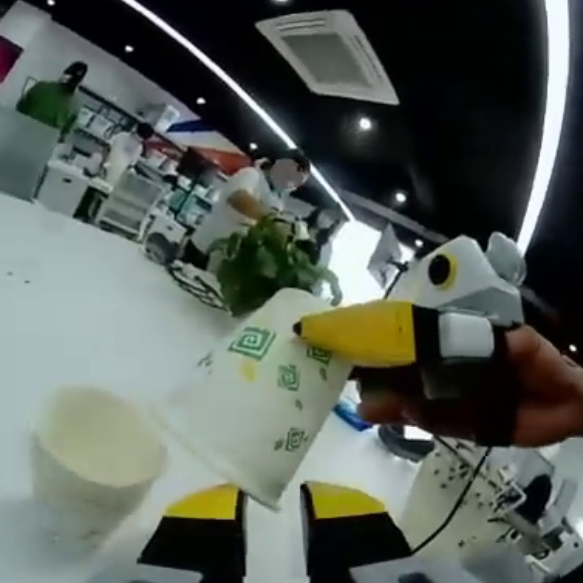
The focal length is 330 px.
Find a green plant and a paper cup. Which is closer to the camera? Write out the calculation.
Green plant: at (265, 262), depth ~ 75.4 cm
Paper cup: at (254, 405), depth ~ 11.9 cm
Comparison: 11.9 < 75.4
Closer: paper cup
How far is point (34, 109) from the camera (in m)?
1.231
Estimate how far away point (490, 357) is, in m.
0.145
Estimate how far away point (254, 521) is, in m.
0.306
